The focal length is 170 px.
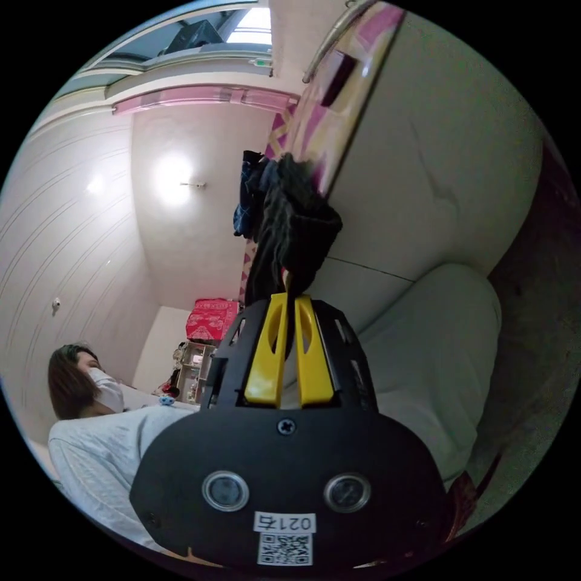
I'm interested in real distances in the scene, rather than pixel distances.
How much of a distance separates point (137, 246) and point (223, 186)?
2051mm

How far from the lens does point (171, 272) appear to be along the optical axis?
289.6 cm

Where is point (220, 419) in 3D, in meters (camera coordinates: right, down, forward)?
(-0.022, 0.041, 0.045)

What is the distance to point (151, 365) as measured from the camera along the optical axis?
8.758ft

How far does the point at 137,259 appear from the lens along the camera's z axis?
2470 millimetres

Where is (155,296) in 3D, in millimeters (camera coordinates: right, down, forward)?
(-3063, 49, 3326)

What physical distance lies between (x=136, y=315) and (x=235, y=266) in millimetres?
2376

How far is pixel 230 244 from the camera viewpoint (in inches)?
97.94

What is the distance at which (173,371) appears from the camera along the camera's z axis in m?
2.654

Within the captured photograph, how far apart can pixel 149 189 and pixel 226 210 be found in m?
1.358

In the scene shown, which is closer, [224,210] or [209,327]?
[224,210]

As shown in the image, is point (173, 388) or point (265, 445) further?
point (173, 388)

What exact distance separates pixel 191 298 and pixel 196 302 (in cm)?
16.9

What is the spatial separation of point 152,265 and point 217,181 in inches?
86.68

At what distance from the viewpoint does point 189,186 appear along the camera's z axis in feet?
6.083

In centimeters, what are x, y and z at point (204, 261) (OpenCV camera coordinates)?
(-142.9, -58.2, 274.1)

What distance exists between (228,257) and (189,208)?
0.998 meters

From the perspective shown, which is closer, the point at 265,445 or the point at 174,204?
the point at 265,445

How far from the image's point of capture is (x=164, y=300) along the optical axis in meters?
3.462

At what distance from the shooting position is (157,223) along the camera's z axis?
7.156 feet

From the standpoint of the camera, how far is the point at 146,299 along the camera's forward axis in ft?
9.749

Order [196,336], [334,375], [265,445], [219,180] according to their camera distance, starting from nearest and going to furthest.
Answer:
1. [265,445]
2. [334,375]
3. [219,180]
4. [196,336]

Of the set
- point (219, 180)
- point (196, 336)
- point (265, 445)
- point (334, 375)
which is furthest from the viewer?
point (196, 336)
